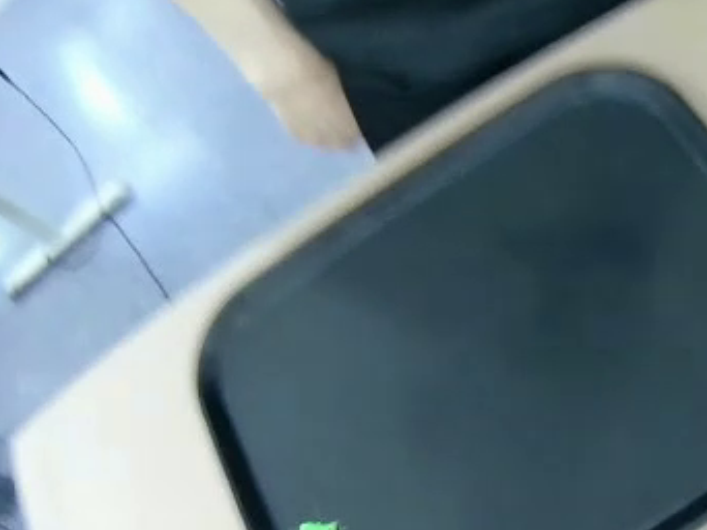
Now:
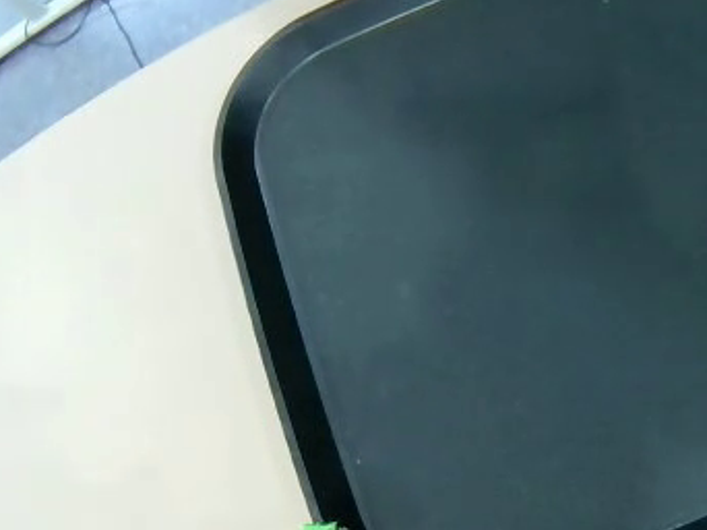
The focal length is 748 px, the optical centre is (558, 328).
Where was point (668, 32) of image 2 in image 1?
[480, 251]
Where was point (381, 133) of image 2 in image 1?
[302, 363]
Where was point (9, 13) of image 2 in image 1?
[27, 239]
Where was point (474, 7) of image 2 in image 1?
[350, 259]
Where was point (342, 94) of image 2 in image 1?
[274, 338]
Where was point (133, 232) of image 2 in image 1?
[154, 451]
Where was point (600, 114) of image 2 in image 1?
[440, 325]
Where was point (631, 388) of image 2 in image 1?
[482, 511]
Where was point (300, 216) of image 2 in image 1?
[260, 428]
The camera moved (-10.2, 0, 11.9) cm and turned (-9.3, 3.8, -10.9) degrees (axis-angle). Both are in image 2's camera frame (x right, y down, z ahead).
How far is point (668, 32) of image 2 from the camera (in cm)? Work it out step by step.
In image 1: (480, 251)
Lens distortion: too large to triangulate
Depth ≈ 29.0 cm
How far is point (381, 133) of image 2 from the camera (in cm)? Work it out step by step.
In image 1: (302, 363)
Lens distortion: too large to triangulate
Depth ≈ 29.2 cm
